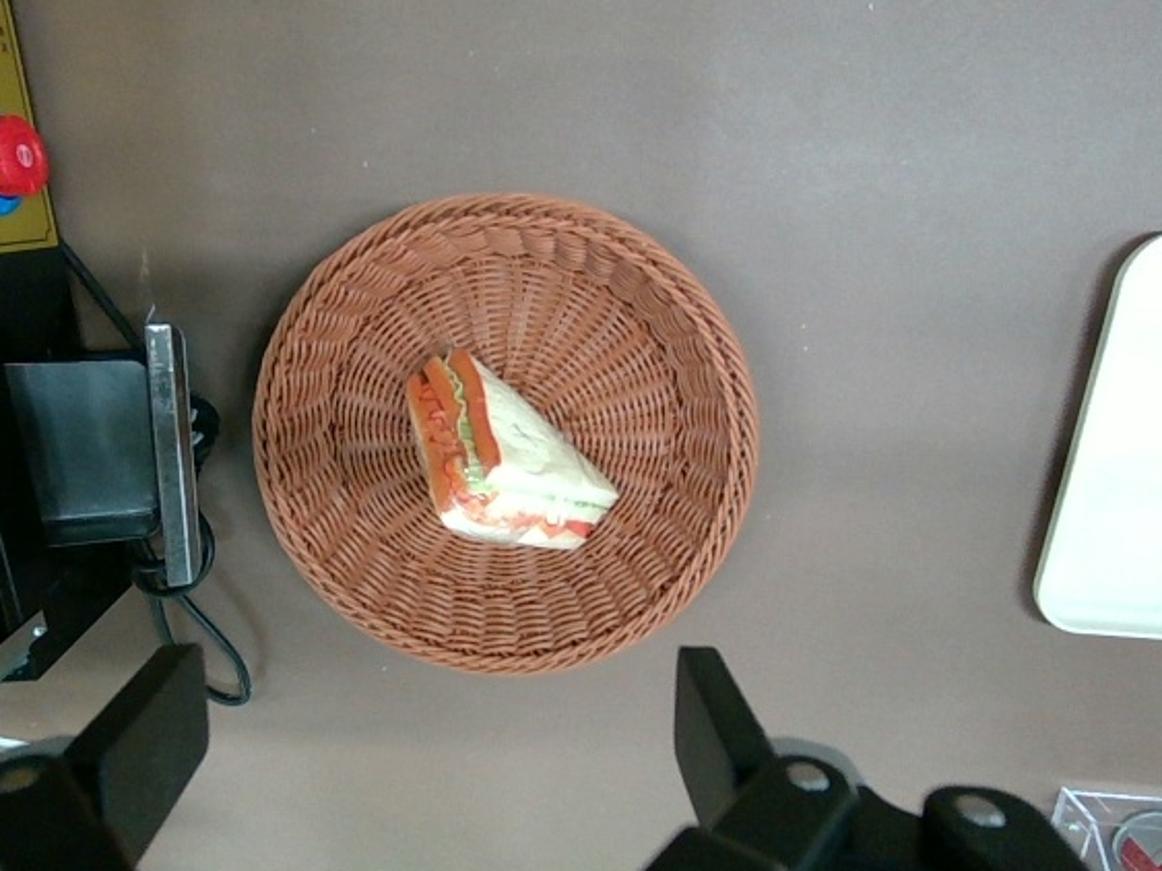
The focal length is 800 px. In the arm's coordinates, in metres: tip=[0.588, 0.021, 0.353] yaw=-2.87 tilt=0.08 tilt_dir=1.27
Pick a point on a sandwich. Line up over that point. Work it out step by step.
Sandwich: pixel (502, 450)
Where the gripper would land: (506, 360)
Error right in the image ≈ 0.002 m
Error up in the image ≈ -0.026 m
Image right, in the arm's axes = (cos(yaw), sin(yaw)) = (cos(-2.87), sin(-2.87)) = (-0.963, -0.268)
Image up, in the arm's axes = (-sin(yaw), cos(yaw)) = (0.268, -0.963)
Move = error right × image right + error up × image up = 0.002 × (-0.963, -0.268) + (-0.026) × (0.268, -0.963) = (-0.009, 0.025) m
Target = tip + move = (0.588, 0.021) + (-0.009, 0.025) = (0.579, 0.046) m
Distance to move = √((-0.009)² + 0.025²) = 0.027 m
Lined up to begin with (within 0.02 m)? 0.027 ≥ 0.02, so no
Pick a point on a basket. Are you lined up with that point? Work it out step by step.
Basket: pixel (360, 308)
Where the gripper would land: (506, 360)
Error right in the image ≈ -0.087 m
Error up in the image ≈ 0.033 m
Image right, in the arm's axes = (cos(yaw), sin(yaw)) = (cos(-2.87), sin(-2.87)) = (-0.963, -0.268)
Image up, in the arm's axes = (-sin(yaw), cos(yaw)) = (0.268, -0.963)
Move = error right × image right + error up × image up = -0.087 × (-0.963, -0.268) + 0.033 × (0.268, -0.963) = (0.093, -0.008) m
Target = tip + move = (0.588, 0.021) + (0.093, -0.008) = (0.681, 0.013) m
Distance to move = √(0.093² + (-0.008)²) = 0.093 m
Lined up (within 0.02 m)? 0.093 ≥ 0.02, so no
